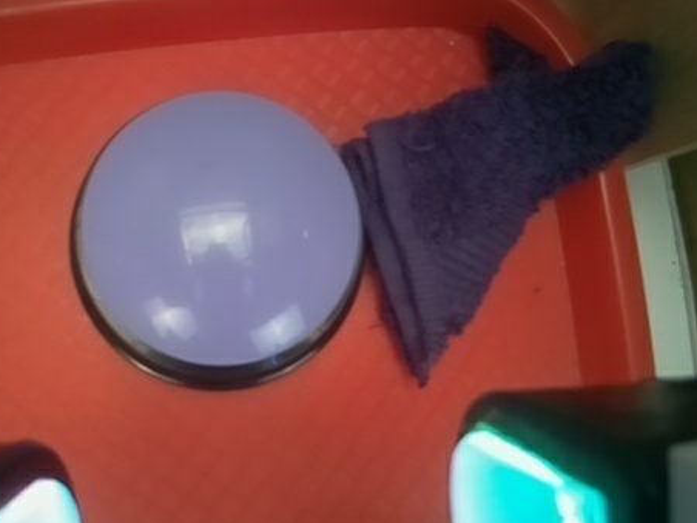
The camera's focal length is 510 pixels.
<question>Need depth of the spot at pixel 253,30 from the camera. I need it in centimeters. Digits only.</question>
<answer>16.2</answer>
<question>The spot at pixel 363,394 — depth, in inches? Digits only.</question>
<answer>6.4</answer>
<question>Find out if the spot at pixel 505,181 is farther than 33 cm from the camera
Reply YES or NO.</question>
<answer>NO</answer>
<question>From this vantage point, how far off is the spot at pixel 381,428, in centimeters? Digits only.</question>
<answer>16.4</answer>
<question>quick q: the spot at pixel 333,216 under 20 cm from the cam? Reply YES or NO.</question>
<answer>YES</answer>
